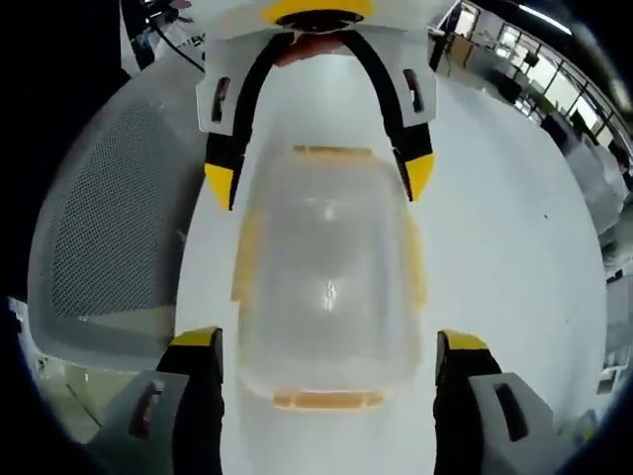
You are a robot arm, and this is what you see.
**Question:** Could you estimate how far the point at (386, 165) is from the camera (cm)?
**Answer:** Maybe 24 cm.

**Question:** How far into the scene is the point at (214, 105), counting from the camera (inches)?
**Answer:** Roughly 3 in from the viewpoint.

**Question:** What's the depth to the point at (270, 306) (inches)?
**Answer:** About 7 in from the camera.

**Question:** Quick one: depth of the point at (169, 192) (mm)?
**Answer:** Depth: 217 mm.

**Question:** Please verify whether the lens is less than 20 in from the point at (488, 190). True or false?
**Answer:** true

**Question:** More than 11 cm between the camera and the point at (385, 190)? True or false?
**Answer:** true

